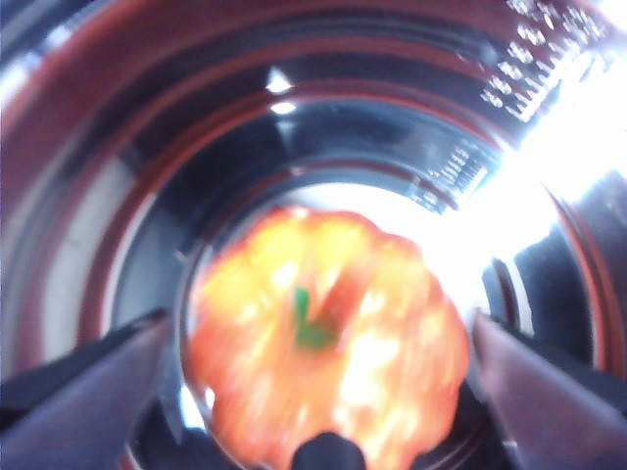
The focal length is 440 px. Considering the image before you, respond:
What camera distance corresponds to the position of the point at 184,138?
0.604 ft

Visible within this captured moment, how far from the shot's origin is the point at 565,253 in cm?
17.0

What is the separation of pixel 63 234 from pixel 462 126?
160 mm

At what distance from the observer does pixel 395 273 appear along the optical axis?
11.7 centimetres

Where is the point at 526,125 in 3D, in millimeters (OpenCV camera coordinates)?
(75, -40, 163)

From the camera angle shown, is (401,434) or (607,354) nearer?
(401,434)

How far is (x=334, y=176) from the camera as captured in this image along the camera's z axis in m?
0.22

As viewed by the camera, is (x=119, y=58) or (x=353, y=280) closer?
(x=353, y=280)

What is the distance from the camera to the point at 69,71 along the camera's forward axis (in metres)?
0.14

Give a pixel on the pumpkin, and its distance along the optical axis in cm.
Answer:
(328,338), 11.1 cm

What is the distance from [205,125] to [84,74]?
4.9cm

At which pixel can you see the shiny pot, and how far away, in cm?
(119, 147), 17.2 cm

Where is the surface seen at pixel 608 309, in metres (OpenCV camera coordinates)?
(0.100, 0.027, 0.154)

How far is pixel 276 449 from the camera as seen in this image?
0.344 feet

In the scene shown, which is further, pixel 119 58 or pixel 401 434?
pixel 119 58

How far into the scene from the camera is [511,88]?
15.6 centimetres

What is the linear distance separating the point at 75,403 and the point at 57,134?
0.10 m

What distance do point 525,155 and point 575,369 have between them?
100mm

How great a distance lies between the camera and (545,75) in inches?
5.71
